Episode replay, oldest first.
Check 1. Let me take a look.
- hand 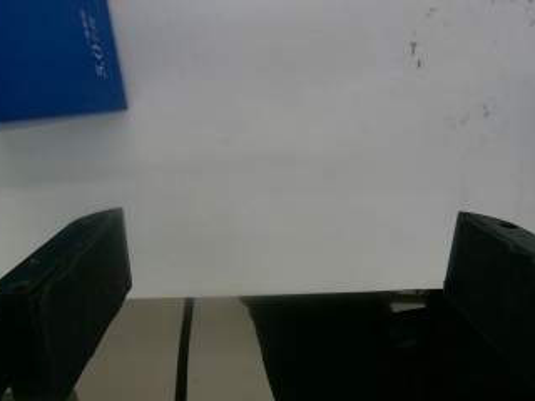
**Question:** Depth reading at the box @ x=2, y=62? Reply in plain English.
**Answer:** 12.6 cm or so.

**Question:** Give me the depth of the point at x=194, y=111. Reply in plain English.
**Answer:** 23.4 cm from the camera.

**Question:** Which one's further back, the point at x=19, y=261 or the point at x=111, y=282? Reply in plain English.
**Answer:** That's the point at x=19, y=261.

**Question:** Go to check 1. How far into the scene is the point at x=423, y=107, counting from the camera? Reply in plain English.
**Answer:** Close to 23.1 cm.

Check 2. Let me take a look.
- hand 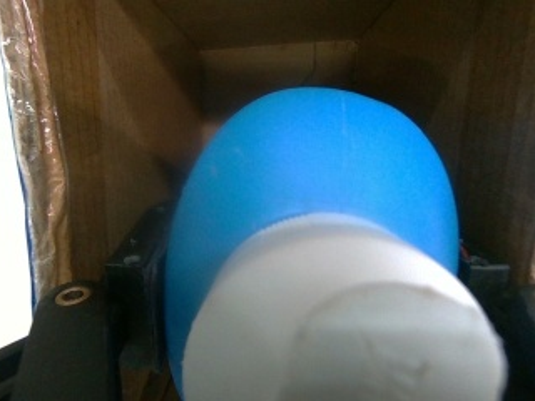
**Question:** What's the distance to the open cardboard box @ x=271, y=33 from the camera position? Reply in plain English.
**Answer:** About 19.0 cm from the camera.

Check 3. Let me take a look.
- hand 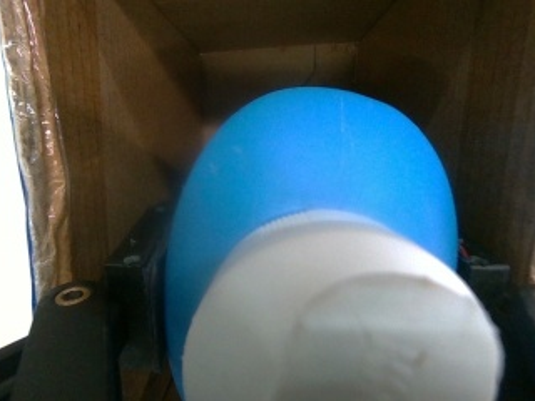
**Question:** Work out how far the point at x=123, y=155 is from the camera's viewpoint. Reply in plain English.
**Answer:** About 10.3 cm.

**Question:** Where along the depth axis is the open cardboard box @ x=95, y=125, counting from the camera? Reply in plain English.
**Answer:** Roughly 8.6 cm from the viewpoint.

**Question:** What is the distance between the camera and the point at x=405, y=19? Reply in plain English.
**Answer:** The camera is 12.8 cm from the point at x=405, y=19.

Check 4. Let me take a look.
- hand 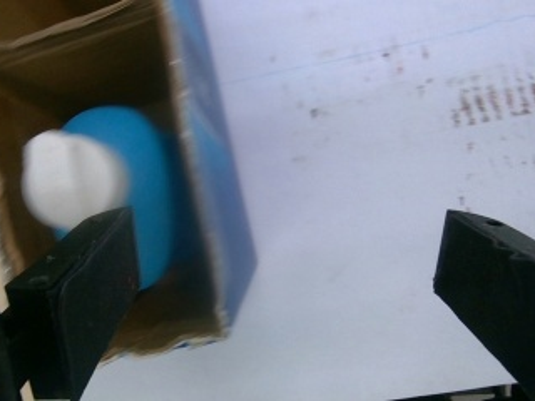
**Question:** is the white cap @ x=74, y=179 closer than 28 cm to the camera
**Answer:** yes

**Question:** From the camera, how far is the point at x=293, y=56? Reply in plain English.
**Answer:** 30.9 cm, roughly.

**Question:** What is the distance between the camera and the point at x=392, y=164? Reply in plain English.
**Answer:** It's roughly 31.2 cm from the lens.

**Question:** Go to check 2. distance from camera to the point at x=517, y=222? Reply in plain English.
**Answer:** It's roughly 7.1 cm from the lens.

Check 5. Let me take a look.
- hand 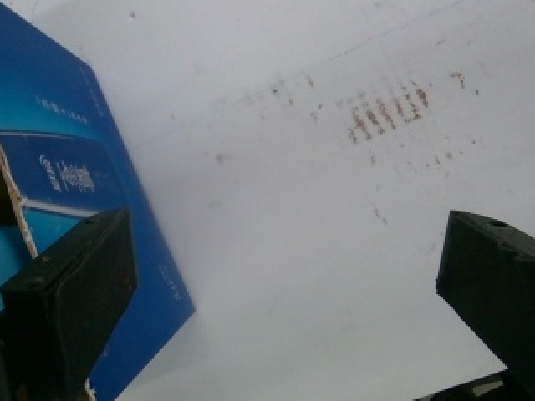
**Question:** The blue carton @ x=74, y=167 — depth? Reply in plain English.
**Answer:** Maybe 22.3 cm.

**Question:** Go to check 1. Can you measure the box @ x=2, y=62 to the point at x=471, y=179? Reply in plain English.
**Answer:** Roughly 26.0 cm.

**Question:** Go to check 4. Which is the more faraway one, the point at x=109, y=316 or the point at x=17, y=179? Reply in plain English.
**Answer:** The point at x=17, y=179, it's more distant.

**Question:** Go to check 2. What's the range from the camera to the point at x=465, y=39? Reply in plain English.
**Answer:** That's 9.4 cm.

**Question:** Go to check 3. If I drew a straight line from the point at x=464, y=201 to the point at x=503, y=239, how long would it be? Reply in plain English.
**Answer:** That's roughly 1.6 cm.

